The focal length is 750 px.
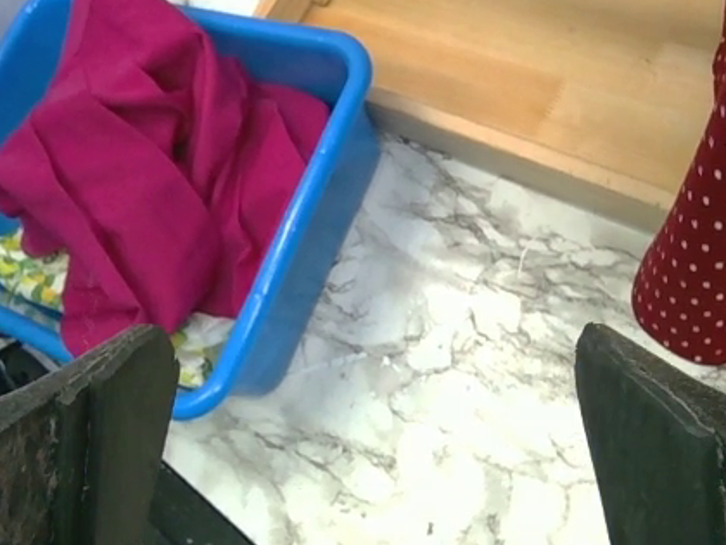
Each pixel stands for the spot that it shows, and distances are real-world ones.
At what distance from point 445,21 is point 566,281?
275 mm

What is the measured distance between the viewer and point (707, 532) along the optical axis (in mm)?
84

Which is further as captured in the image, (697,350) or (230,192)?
(230,192)

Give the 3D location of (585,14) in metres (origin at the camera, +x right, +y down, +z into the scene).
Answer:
(0.193, -0.223, 0.633)

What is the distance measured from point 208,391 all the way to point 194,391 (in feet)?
0.037

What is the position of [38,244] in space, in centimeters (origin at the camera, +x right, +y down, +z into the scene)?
(-29.1, -2.5, 68.7)

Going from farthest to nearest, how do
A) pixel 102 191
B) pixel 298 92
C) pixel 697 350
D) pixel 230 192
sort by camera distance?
pixel 298 92 → pixel 230 192 → pixel 102 191 → pixel 697 350

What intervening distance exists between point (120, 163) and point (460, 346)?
11.38 inches

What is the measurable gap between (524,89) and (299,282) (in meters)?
0.253

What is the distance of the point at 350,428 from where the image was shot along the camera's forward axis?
23.74 inches

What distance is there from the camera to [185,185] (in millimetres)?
551

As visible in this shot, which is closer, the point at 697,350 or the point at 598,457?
the point at 598,457

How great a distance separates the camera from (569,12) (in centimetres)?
63.9

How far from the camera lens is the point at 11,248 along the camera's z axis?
73.1 cm

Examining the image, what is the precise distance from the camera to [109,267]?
51.8 cm

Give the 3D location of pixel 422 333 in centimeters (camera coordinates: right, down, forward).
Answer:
(4.9, 4.8, 60.5)

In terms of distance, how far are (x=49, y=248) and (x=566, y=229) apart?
46.1 cm

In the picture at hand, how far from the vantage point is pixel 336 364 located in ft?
2.050

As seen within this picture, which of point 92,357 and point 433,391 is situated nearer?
point 92,357

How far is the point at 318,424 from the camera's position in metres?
0.614

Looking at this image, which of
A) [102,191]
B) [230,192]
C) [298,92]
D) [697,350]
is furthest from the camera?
[298,92]

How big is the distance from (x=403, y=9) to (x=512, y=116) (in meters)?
0.168

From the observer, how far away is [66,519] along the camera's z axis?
105 millimetres
